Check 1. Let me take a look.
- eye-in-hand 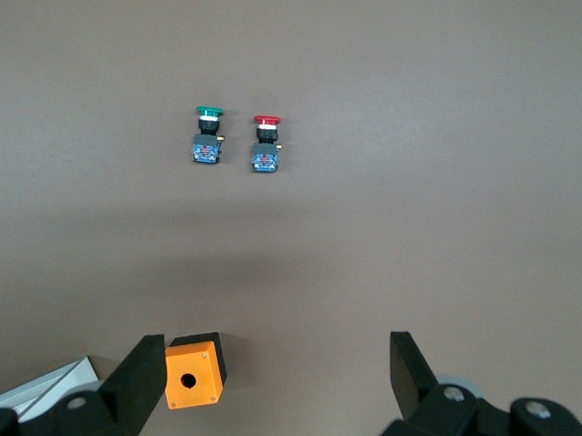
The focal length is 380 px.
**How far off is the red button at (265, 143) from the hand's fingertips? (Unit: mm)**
400 millimetres

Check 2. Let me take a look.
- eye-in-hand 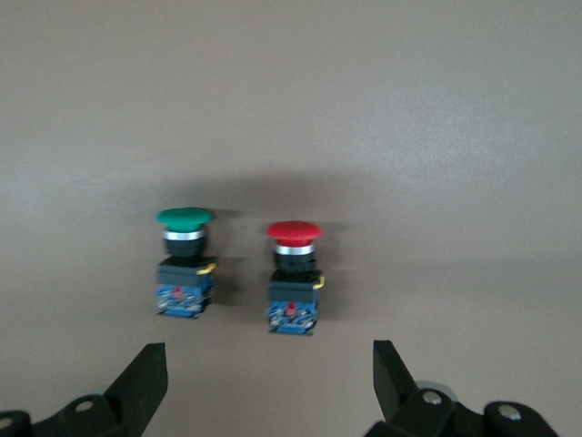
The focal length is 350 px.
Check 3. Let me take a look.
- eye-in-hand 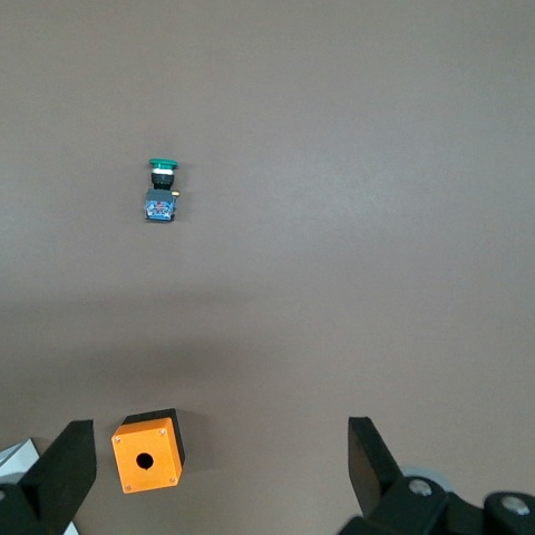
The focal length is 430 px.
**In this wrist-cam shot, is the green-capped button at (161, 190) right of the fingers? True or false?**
False

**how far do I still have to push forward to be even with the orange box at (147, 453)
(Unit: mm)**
362 millimetres

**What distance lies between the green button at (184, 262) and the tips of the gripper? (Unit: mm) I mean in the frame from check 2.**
128 millimetres

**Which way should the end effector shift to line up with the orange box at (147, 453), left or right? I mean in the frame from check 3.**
Left

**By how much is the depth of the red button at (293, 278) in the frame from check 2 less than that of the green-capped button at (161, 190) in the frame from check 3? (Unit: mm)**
300 millimetres

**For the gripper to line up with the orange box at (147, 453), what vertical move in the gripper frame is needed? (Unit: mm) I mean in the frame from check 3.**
Down 218 millimetres

